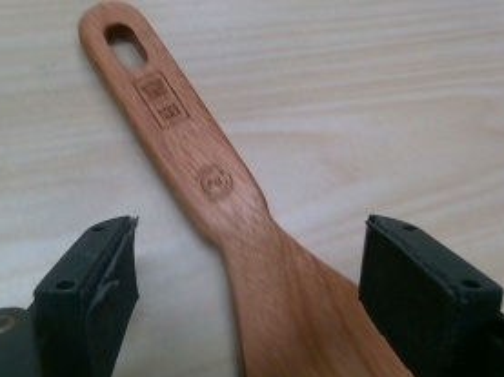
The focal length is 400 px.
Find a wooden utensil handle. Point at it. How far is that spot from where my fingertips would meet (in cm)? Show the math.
Where the fingertips would meet: pixel (244, 245), depth ≈ 11.4 cm
Wooden utensil handle: pixel (195, 159), depth ≈ 13.1 cm
Forward = object depth − fingertip depth = 13.1 − 11.4 = 1.7 cm
Right of the fingertips ≈ -1.5 cm
Down from the fingertips ≈ -2.7 cm
Total distance = √(forward² + right² + down²) = √(1.7² + (-1.5)² + (-2.7)²) = 3.5 cm
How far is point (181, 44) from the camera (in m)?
0.148
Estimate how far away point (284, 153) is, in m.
0.141
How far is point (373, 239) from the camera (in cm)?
9.3
